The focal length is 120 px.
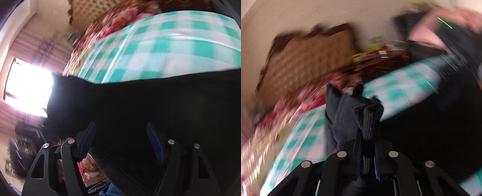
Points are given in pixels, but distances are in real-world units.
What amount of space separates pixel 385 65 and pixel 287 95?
1.44 m

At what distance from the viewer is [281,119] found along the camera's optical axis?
994 millimetres

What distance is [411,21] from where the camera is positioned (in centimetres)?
103.7

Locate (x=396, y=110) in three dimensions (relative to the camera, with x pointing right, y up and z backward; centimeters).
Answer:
(10.0, -3.5, -32.2)

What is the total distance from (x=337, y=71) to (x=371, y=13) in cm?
92.2

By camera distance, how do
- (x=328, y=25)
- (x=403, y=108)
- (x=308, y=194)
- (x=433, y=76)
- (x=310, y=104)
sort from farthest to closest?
(x=328, y=25)
(x=310, y=104)
(x=433, y=76)
(x=403, y=108)
(x=308, y=194)

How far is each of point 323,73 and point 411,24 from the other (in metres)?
1.29

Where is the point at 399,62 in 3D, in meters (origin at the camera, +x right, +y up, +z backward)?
(0.392, 0.366, -1.128)

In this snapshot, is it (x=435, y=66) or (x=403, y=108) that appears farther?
(x=435, y=66)

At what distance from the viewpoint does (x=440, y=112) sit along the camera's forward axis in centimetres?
23.3

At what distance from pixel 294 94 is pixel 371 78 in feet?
3.44

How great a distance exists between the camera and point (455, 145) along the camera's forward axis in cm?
15.6

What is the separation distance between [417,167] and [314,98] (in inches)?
38.49

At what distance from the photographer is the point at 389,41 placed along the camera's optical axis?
130.6cm

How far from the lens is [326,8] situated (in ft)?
3.99

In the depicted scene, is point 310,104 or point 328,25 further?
point 328,25

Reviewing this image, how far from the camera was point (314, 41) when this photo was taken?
1.36 meters

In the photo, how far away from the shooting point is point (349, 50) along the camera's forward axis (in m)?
1.43

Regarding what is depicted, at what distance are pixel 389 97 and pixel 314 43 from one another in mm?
1422

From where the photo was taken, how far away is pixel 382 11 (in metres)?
1.26

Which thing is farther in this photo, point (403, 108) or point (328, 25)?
point (328, 25)

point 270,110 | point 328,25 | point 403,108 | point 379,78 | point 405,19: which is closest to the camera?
point 403,108

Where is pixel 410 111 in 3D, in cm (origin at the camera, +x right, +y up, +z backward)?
(12.3, -3.4, -27.9)
